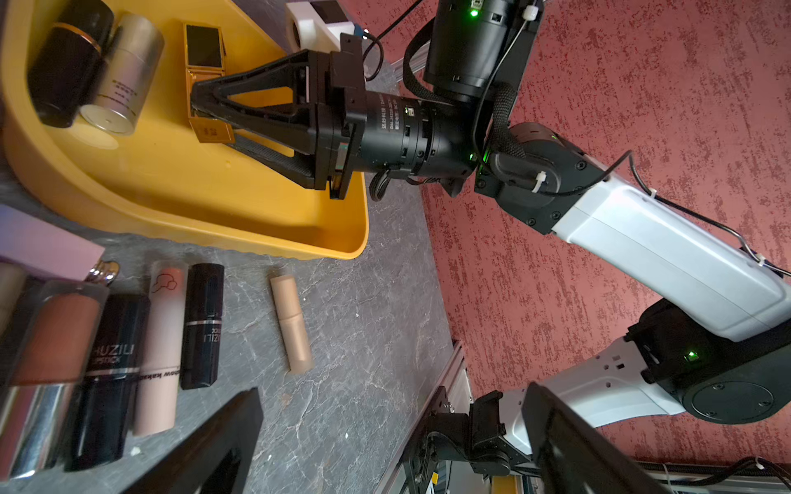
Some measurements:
I want the one farther from the camera, the silver lipstick at (124, 72) or the grey table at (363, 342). Answer in a sentence.
The grey table is more distant.
Which one is farther, camera-wise: the square gold lipstick at (205, 52) or the black lipstick at (68, 64)? Tell me briefly.
Farther: the square gold lipstick
What's the span of the silver lipstick at (124, 72) along its longest direction? No need to be exact. Tell me briefly.
around 0.08 m
Nearer to camera: the storage box, or the beige tube? Answer in a sentence.
It looks like the storage box is nearer.
